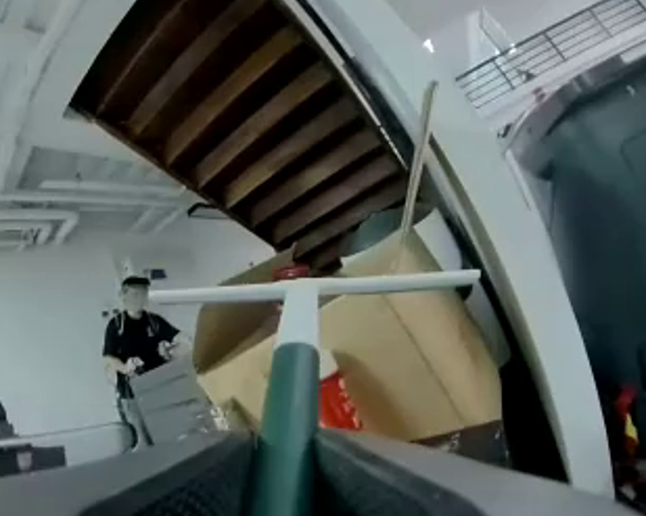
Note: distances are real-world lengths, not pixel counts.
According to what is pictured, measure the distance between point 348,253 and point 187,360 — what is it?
86.5 cm

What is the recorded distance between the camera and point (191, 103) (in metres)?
1.713

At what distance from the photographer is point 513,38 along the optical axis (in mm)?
4112

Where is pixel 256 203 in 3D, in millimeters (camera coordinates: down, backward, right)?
(-441, -2468, -530)

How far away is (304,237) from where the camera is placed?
2801mm

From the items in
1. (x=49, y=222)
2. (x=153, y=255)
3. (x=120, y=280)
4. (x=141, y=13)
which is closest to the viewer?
(x=141, y=13)

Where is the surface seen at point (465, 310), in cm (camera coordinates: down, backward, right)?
(12.7, -75.8, 35.6)

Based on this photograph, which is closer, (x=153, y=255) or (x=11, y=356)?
(x=11, y=356)

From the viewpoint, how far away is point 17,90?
1113mm

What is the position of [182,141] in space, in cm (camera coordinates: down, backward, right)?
(-76.8, -184.2, -88.4)

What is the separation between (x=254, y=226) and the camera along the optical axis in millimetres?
2508

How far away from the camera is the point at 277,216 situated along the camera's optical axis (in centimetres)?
260.6

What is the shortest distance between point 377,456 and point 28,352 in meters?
2.780

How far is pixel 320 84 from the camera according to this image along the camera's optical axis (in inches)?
66.57

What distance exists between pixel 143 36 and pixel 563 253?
2.010 metres

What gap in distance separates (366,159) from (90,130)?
188.3cm

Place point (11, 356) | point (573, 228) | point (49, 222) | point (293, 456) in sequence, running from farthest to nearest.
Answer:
point (49, 222)
point (11, 356)
point (573, 228)
point (293, 456)

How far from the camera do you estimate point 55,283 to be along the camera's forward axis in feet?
6.871

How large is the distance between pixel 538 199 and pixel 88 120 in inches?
86.88

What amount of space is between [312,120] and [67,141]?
1.568 m

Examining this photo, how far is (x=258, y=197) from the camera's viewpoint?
7.926 feet

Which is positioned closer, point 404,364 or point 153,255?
point 404,364

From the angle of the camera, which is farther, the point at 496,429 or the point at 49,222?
the point at 49,222
